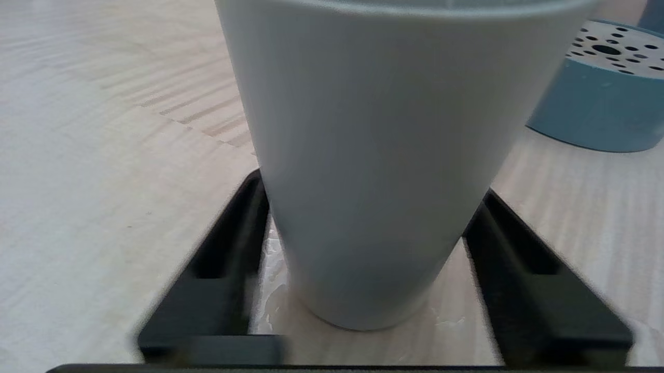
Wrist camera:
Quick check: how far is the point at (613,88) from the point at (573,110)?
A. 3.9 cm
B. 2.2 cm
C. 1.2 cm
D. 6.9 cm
B
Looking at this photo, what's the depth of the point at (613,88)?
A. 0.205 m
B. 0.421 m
A
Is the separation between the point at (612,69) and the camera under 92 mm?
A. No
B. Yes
A
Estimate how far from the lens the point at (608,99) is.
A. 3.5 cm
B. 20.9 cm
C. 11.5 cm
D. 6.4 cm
B
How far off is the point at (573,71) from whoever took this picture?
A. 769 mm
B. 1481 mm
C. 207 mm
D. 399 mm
C
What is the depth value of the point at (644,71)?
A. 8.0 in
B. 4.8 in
A
